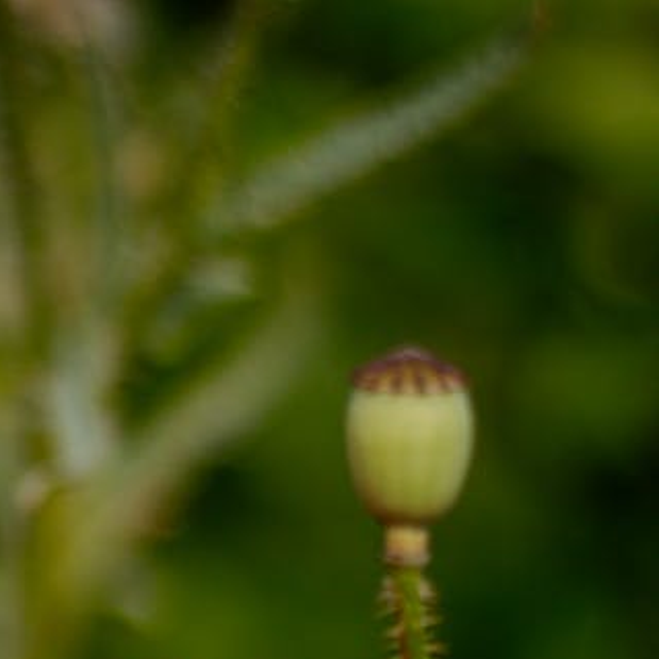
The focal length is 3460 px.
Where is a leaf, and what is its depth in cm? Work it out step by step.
Pixel: (363, 141)
Opposite edges: (215, 227), (524, 50)
Span in the image = sqrt((524 - 215)^2 + (227 - 50)^2) = 356 px
Physical span: about 4.4 cm
Distance = focal length * physical span / span in the image = 3460 * 4.4 / 356 = 42.8 cm
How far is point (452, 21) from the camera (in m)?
0.55
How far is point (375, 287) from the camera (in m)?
0.58
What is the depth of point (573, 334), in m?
0.55
